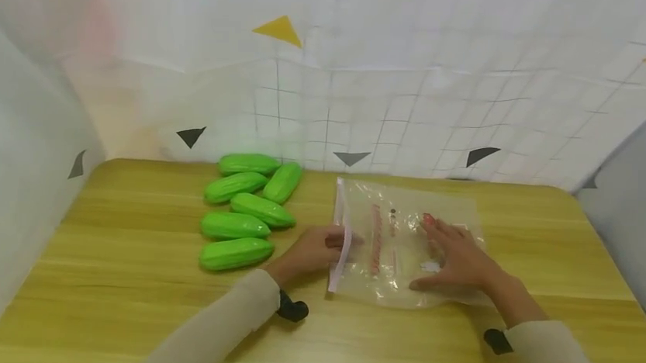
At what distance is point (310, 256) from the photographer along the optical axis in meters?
0.587

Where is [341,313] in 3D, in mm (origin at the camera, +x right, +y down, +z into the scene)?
(28, 228, 585)

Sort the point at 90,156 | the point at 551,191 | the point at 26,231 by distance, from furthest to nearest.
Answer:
the point at 551,191
the point at 90,156
the point at 26,231

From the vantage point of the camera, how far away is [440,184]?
0.843 meters

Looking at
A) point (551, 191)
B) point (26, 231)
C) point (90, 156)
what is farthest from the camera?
point (551, 191)

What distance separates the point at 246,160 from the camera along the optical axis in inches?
29.47

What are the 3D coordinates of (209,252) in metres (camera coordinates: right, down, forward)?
(-0.185, 0.126, 0.592)

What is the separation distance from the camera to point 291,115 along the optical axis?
658 mm

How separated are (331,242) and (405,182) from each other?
0.304m

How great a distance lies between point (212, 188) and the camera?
68.1 cm

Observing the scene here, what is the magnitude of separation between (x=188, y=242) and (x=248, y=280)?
0.210 m

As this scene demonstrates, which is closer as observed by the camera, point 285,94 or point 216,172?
point 285,94

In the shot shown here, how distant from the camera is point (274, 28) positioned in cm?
51.2

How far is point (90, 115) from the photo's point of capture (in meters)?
0.640

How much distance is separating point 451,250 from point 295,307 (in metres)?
0.278

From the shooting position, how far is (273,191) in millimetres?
690

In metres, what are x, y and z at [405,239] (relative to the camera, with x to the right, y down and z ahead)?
(0.150, 0.118, 0.686)

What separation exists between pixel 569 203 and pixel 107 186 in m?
0.947

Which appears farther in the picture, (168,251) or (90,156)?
(90,156)

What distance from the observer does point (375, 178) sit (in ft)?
2.697

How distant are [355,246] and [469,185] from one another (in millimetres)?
357

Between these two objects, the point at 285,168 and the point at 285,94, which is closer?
the point at 285,94

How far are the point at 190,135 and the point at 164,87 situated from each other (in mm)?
140
